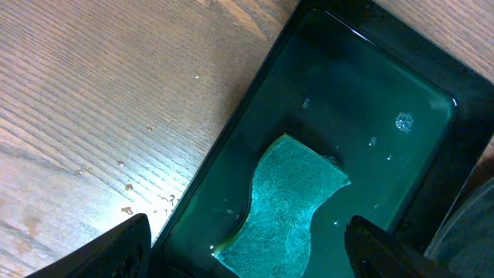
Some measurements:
The side offset from the fingertips to the green sponge works out to 1.5 inches right.
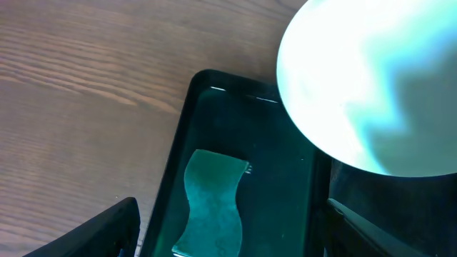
The side offset from the fingertips to the small rectangular tray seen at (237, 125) works out to 0.4 inches right.
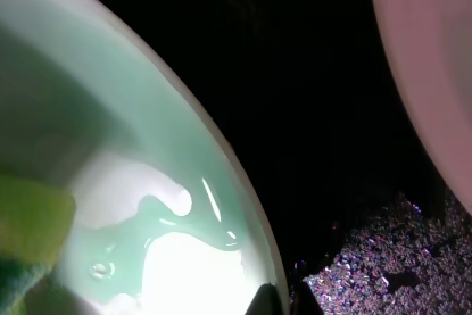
The side offset from the fingertips to the pale mint plate seen at (67, 110) works out to 2.0 inches left.
